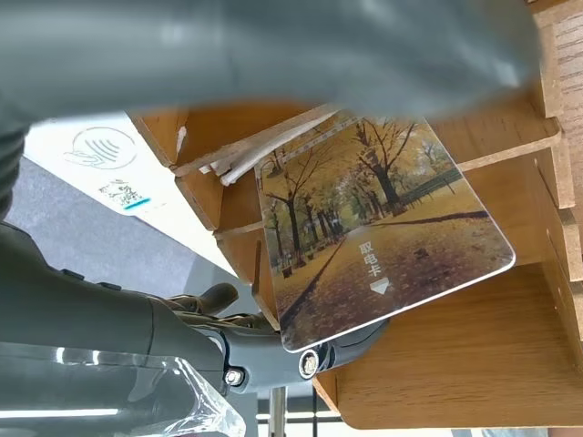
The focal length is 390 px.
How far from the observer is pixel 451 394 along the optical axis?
156mm

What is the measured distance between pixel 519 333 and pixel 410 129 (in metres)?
0.10

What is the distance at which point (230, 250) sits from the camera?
0.13m

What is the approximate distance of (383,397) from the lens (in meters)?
0.17

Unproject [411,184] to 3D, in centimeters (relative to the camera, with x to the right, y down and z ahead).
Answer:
(2.8, -0.8, 9.5)

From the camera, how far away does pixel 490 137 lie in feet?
0.30

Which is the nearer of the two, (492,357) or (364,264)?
(364,264)

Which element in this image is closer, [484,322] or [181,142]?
[181,142]

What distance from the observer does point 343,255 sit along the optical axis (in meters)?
0.09

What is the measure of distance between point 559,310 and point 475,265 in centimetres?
9.9

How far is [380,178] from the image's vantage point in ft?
0.33

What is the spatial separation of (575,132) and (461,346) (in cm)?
8.9

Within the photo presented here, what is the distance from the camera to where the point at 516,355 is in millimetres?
152

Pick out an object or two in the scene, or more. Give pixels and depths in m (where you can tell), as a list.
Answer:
- white card reader (102, 155)
- room key card (380, 228): 0.093 m

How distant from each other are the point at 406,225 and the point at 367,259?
0.038ft

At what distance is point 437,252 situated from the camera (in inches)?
3.26

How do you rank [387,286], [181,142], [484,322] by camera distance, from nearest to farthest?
[387,286] < [181,142] < [484,322]

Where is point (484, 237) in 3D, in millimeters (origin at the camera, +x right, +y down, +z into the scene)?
(38, 4, 80)
